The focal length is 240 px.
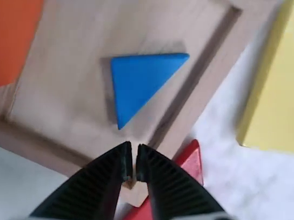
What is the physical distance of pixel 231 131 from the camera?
0.433ft

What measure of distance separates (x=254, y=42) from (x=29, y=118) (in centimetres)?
11.8

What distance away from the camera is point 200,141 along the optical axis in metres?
0.134

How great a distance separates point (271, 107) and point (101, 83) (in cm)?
8.3

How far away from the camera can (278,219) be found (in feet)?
0.504

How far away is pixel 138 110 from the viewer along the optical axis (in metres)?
0.120

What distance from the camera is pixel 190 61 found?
0.117 m

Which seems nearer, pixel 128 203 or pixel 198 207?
pixel 198 207

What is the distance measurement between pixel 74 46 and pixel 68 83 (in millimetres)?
19

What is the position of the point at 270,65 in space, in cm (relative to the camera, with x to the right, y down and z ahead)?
(5.5, -2.0, 11.1)

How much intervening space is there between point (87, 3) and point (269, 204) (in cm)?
15.1

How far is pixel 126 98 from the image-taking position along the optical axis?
0.387 feet

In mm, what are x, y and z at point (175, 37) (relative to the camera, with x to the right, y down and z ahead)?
(13, -33, 114)

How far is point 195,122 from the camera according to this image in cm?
13.0

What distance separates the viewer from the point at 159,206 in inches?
3.41

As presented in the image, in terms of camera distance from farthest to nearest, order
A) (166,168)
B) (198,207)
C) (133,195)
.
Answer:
(133,195) → (166,168) → (198,207)
